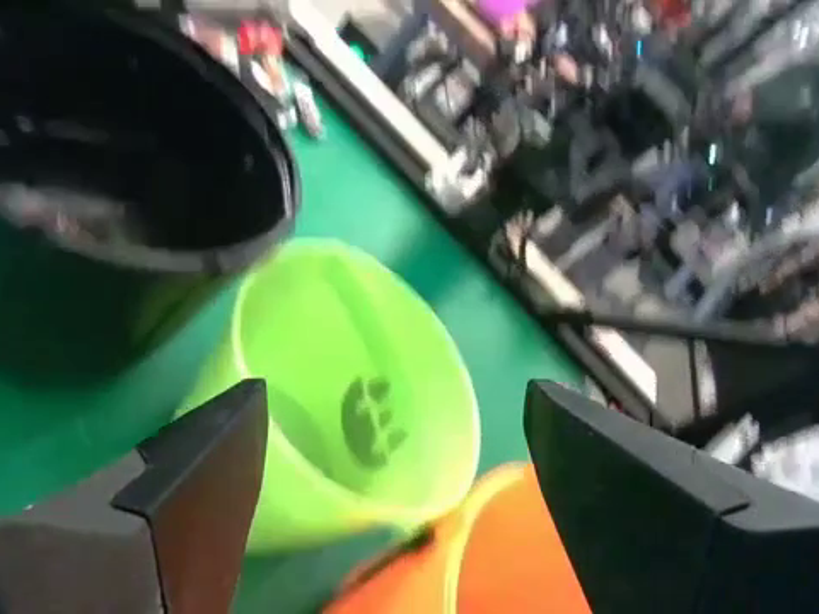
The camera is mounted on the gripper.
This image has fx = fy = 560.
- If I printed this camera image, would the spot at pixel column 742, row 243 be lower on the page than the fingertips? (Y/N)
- N
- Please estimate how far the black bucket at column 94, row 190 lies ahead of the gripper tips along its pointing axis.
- 253mm
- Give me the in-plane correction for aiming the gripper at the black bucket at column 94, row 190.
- 173mm left / 10mm up
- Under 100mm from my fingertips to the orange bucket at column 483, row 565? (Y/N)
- N
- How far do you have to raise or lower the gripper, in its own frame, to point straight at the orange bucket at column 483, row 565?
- 189mm down
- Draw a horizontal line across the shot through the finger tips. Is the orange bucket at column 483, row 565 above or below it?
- below
